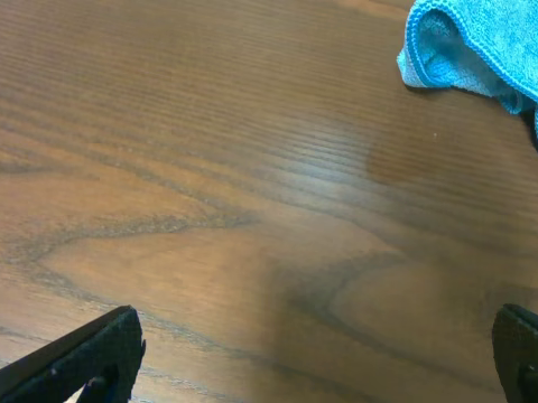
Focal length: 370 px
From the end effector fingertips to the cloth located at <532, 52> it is 8 inches.
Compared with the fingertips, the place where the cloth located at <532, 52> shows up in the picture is higher.
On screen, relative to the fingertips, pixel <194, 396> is lower.
